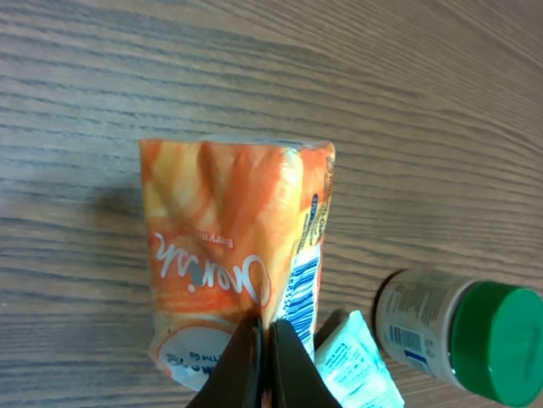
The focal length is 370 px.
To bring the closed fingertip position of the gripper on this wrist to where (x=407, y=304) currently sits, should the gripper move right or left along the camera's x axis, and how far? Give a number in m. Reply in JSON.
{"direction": "right", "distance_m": 0.089}

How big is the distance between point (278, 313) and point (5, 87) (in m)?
0.161

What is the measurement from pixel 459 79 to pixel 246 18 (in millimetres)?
211

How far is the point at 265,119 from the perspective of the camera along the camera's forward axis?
226mm

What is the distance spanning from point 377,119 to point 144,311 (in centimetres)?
20.5

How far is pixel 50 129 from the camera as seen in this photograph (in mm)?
169

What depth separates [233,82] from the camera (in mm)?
217

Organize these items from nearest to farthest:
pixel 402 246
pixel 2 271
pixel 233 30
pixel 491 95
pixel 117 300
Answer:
pixel 2 271
pixel 117 300
pixel 233 30
pixel 402 246
pixel 491 95

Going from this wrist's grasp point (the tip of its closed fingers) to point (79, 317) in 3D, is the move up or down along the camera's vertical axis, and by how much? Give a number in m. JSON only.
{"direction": "down", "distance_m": 0.019}

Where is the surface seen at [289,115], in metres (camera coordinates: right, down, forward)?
(0.011, -0.057, 0.235)

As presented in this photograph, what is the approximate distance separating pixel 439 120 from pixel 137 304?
272 millimetres

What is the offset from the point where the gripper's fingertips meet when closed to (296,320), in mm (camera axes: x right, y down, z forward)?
(7, -4, 3)

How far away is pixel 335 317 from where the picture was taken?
0.807 ft

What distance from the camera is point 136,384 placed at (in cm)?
18.3

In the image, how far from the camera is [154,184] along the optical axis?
3.81 inches

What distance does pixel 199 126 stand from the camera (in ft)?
0.675

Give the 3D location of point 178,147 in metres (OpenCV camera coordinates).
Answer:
(-0.024, -0.014, 0.092)

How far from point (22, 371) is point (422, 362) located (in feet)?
0.710

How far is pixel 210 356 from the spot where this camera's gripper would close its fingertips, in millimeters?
17

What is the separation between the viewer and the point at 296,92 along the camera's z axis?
0.239 m

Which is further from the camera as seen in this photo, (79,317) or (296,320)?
(79,317)

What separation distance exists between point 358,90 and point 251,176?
207 mm

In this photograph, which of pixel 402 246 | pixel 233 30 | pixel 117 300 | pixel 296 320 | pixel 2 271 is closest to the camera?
pixel 296 320

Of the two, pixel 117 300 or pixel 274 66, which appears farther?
pixel 274 66

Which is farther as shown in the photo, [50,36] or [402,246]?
[402,246]

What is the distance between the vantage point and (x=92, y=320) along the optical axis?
0.572ft

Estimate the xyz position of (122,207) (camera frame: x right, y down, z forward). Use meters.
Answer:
(-0.075, 0.002, 0.184)
